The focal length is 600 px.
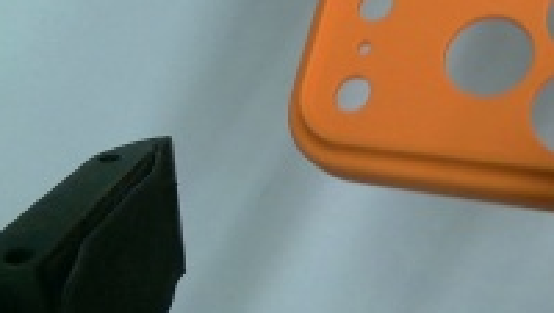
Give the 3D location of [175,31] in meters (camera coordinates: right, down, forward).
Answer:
(-0.038, -0.048, 0.244)

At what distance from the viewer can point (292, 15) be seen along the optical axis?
24.3cm

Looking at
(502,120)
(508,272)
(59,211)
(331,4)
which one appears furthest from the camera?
(508,272)

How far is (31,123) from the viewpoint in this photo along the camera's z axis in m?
0.243

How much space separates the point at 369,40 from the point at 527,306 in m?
0.160

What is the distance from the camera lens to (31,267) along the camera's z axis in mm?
69

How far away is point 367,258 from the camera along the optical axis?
0.234m

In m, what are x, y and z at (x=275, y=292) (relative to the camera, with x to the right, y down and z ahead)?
(0.000, 0.053, 0.235)

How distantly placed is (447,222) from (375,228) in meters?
0.029

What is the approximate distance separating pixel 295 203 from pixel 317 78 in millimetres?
117

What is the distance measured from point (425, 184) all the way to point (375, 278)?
13.1 centimetres

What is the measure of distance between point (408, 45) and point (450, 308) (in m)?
0.147

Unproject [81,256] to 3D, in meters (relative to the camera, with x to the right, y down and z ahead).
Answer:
(-0.022, 0.012, 0.075)

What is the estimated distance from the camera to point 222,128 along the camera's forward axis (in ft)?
0.789

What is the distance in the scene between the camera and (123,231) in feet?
0.276

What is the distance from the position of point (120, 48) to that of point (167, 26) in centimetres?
2.0

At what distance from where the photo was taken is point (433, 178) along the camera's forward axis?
0.109 metres

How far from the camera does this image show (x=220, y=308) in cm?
23.5

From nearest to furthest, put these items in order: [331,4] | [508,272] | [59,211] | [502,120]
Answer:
[59,211] → [502,120] → [331,4] → [508,272]

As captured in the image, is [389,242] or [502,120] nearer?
[502,120]

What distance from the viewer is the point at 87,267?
0.250ft

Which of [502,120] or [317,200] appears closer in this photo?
[502,120]
